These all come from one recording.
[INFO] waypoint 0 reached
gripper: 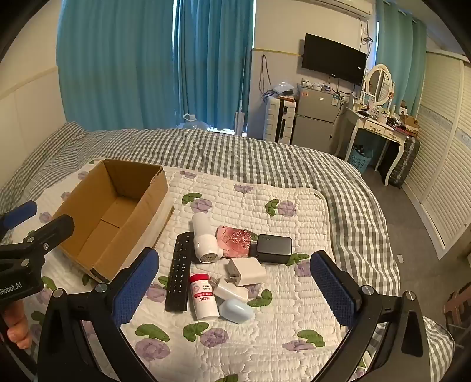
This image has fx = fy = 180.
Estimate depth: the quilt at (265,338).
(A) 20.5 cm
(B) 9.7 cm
A
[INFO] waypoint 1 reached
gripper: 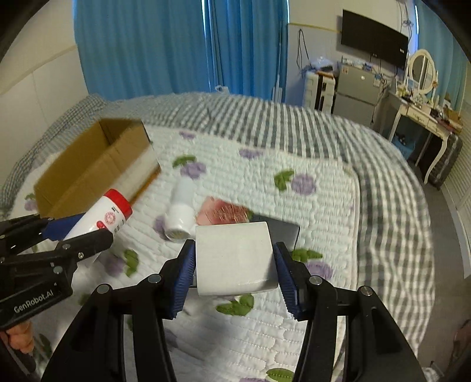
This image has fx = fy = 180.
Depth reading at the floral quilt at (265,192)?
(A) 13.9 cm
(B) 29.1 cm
B
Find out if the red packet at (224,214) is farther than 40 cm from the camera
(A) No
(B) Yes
A
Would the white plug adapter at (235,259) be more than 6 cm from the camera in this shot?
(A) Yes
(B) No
A
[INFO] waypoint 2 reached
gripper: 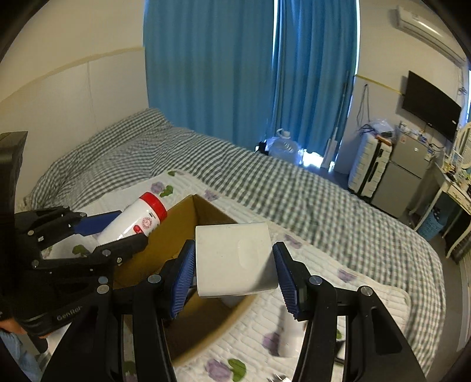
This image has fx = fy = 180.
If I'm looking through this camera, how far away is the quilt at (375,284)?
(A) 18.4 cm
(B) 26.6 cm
B
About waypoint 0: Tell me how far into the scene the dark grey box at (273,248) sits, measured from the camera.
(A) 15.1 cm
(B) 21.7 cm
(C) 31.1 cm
C
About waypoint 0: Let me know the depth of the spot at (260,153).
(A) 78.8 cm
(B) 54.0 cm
B
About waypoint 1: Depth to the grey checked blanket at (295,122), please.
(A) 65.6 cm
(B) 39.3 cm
B
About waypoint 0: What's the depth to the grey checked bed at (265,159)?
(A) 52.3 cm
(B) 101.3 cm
A
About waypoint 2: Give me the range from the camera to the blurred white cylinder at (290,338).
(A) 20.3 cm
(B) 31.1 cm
A
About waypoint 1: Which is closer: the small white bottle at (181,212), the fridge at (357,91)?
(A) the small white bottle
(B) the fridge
A
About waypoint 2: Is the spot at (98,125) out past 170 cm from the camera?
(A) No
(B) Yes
A
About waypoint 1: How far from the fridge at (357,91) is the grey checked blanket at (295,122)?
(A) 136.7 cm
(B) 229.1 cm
A
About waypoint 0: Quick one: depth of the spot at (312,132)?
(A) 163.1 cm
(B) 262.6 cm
A
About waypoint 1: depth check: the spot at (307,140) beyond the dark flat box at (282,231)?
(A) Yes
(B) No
A
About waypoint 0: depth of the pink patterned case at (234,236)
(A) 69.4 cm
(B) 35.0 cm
B
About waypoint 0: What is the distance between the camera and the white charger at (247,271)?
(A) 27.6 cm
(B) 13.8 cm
A
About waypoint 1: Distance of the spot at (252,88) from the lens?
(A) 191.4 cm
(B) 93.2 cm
A
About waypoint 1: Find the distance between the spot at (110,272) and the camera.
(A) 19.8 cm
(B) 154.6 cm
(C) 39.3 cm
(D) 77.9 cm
A
